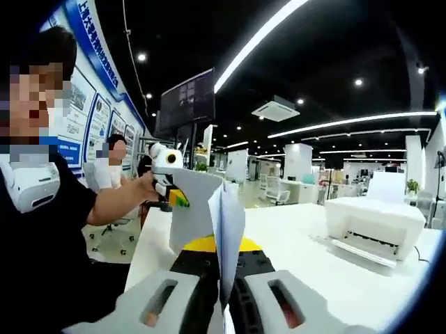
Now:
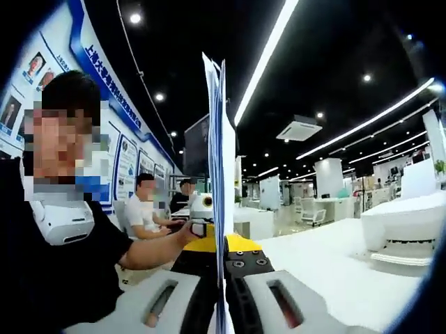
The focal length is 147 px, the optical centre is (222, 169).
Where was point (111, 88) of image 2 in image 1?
[95, 44]
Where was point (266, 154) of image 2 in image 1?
[238, 127]
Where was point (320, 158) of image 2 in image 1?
[292, 142]
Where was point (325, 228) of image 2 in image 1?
[290, 209]
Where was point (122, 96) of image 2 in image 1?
[104, 53]
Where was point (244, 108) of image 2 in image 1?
[225, 79]
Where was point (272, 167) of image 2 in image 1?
[242, 141]
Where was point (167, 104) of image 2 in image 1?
[148, 65]
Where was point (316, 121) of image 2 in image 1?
[295, 106]
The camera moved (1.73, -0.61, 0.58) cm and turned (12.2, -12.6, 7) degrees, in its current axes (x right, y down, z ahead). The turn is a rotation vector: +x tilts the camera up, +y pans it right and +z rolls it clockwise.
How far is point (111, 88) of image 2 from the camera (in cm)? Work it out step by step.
In image 1: (95, 44)
Lens distortion: too large to triangulate
Estimated depth: about 134.4 cm
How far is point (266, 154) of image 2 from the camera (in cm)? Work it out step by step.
In image 1: (238, 127)
Lens distortion: small
Corrected for the turn = (238, 127) rotated by (-12.2, 12.6, -7) degrees = (267, 155)
Shift in x = 267 - 266 = 1 px, too small to triangulate
Estimated depth: about 528.4 cm
